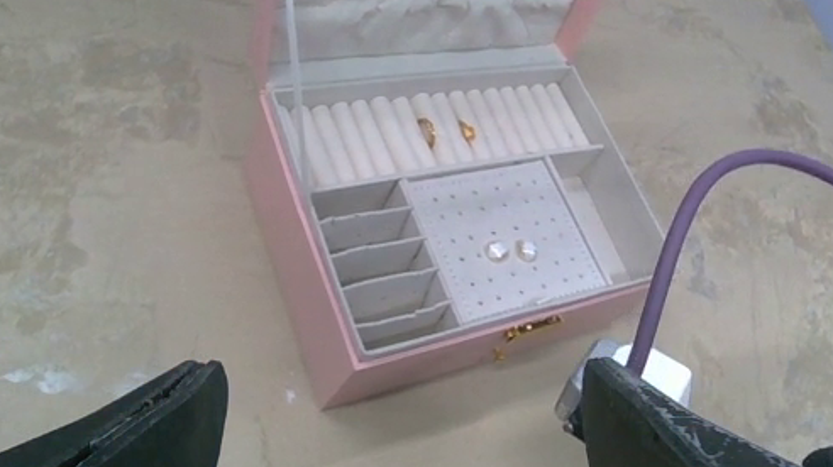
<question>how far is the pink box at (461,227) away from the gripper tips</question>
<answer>11.2 inches.</answer>
